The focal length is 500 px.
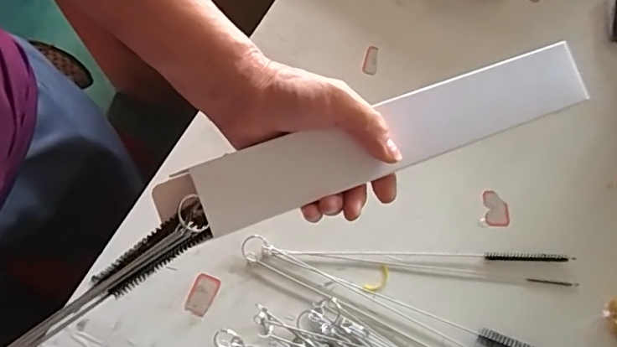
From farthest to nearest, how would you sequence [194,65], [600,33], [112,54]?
[112,54]
[600,33]
[194,65]

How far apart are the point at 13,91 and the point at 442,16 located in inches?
17.77

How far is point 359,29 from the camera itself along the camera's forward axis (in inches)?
22.53

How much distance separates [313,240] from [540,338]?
0.725ft

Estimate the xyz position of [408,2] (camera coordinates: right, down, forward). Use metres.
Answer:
(0.116, -0.199, 0.575)

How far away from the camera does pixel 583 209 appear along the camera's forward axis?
0.494m

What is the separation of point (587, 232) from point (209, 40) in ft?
1.306

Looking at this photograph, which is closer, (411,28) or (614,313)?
(614,313)

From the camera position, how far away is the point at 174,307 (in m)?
0.457

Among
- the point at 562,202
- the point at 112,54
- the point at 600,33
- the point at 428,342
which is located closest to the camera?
the point at 428,342

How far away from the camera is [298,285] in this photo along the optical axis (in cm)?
46.5

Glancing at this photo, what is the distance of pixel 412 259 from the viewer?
0.475 m

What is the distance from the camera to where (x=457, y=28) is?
570 mm

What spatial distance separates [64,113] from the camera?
20.01 inches

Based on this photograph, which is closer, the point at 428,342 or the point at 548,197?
the point at 428,342

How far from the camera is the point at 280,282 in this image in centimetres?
46.6

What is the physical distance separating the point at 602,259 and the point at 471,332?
0.488 feet

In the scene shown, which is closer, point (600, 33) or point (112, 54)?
point (600, 33)

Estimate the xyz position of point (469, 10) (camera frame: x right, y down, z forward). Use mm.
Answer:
(188, -190, 579)

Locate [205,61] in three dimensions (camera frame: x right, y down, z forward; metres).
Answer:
(-0.069, -0.075, 0.334)

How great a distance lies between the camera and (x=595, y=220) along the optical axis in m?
0.490

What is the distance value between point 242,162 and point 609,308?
0.362m

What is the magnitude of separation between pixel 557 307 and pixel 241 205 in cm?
31.4
